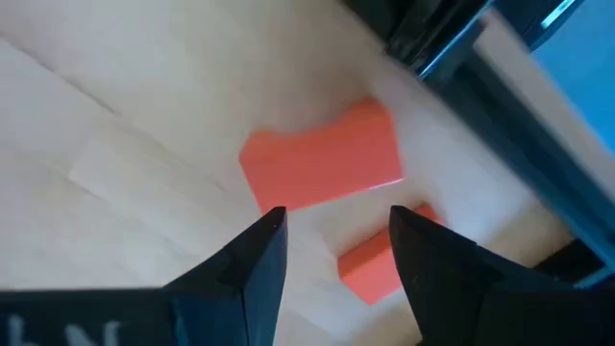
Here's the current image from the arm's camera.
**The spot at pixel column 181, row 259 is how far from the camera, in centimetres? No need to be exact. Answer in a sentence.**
Seen from the camera, the spot at pixel column 181, row 259 lies at a depth of 18 centimetres.

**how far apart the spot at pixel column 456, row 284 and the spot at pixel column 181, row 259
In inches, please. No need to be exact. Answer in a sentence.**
The actual distance between the spot at pixel column 456, row 284 and the spot at pixel column 181, row 259 is close to 6 inches.

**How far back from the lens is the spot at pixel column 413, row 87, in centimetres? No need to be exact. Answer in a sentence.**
From where the picture was taken, the spot at pixel column 413, row 87 is about 13 centimetres away.

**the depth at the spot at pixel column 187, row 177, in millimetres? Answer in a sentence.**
Seen from the camera, the spot at pixel column 187, row 177 lies at a depth of 156 millimetres.

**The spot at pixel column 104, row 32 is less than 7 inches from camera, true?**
yep

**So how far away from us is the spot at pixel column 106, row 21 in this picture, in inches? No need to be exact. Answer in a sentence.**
The range from the camera to the spot at pixel column 106, row 21 is 5 inches.

